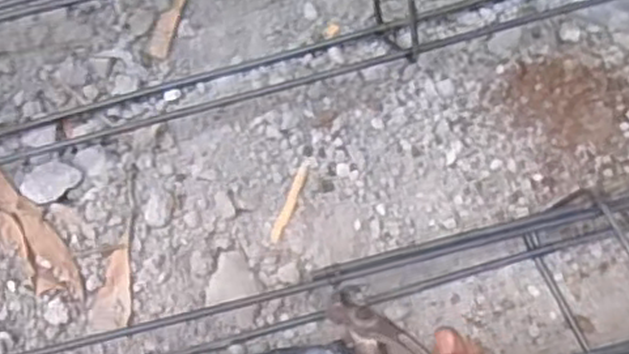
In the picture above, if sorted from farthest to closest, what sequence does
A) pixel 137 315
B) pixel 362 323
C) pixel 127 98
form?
pixel 127 98 → pixel 137 315 → pixel 362 323

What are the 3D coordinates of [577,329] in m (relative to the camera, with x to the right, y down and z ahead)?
(0.188, 0.110, 0.568)

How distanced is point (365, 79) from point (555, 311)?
0.227m

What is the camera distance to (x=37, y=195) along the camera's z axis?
22.66 inches

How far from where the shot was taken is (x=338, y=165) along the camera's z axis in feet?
1.948

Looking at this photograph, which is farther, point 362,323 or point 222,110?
point 222,110

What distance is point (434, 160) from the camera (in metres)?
0.604

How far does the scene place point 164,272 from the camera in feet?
1.825

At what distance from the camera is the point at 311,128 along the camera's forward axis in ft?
1.968

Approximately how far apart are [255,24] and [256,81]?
5.1 centimetres

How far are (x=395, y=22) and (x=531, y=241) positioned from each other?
0.668ft

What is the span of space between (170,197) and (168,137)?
0.169ft

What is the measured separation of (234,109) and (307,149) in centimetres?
6.6

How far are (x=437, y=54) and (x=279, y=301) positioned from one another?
24.1 centimetres

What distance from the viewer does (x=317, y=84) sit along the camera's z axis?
611 millimetres

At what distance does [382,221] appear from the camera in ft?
1.907

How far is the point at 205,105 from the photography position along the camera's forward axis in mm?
597

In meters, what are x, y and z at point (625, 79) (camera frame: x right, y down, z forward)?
(0.246, -0.078, 0.633)

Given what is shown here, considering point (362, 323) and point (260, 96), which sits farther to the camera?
point (260, 96)

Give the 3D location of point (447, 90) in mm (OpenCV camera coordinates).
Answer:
(105, -69, 622)

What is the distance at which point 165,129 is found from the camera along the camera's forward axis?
59.7 cm

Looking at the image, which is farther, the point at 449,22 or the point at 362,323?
the point at 449,22

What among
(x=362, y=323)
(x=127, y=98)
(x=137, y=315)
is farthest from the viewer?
(x=127, y=98)
